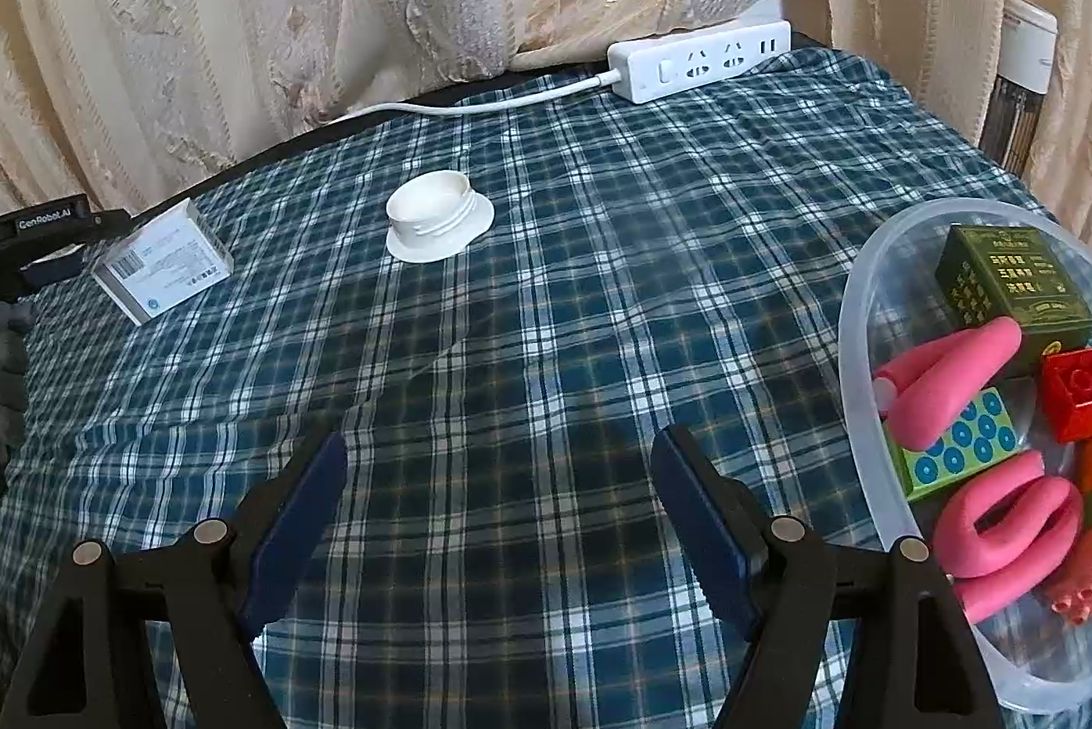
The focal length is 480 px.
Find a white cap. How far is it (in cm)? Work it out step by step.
Position in the image: (436, 212)
Edge pixels: (390, 252), (470, 186)
Apparent size = √((470 - 390)² + (252 - 186)²) = 104 px
Physical size ≈ 5.9 cm
Depth = focal length × physical size / apparent size = 480 × 5.9 / 104 = 27.2 cm
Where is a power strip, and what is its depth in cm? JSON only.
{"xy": [657, 66], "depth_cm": 31.8}
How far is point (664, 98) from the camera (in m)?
0.334
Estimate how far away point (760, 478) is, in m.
0.135
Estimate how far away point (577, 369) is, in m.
0.184
